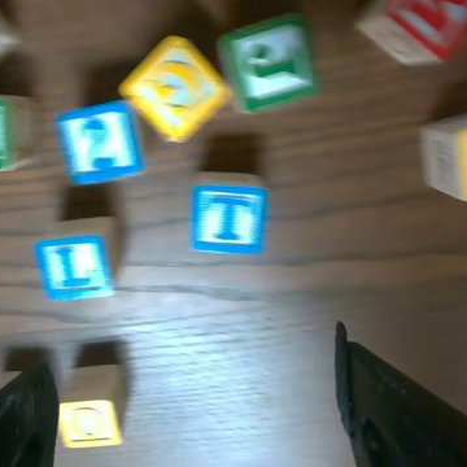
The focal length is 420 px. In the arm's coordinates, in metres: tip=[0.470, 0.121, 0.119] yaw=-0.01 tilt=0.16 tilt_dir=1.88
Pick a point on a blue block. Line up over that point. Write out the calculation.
Blue block: pixel (97, 129)
Spot straight below the gripper: (196, 252)
Gap right in the image ~ -0.041 m
Gap up in the image ~ 0.054 m
Image right, in the arm's axes = (cos(yaw), sin(yaw)) = (cos(-0.01), sin(-0.01)) = (1.000, -0.010)
Image up, in the arm's axes = (-sin(yaw), cos(yaw)) = (0.010, 1.000)
Move = gap right * image right + gap up * image up = -0.041 * (1.000, -0.010) + 0.054 * (0.010, 1.000) = (-0.040, 0.054) m
Target = tip + move = (0.470, 0.121) + (-0.040, 0.054) = (0.430, 0.175) m
Distance to move = sqrt((-0.040)**2 + 0.054**2) = 0.067 m
Lined up already (within 0.02 m)? 0.067 >= 0.02, so no
